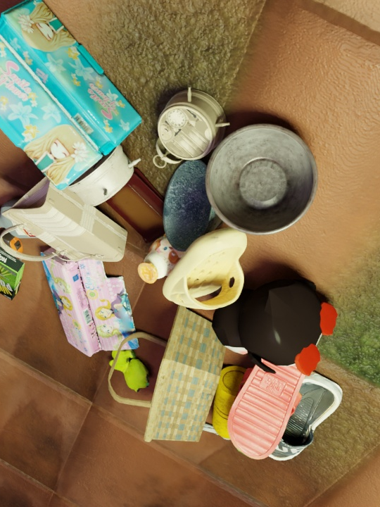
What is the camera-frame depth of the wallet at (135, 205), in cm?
104.3
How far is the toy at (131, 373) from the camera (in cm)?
129.6
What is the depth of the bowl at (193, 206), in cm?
95.3
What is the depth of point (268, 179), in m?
0.837
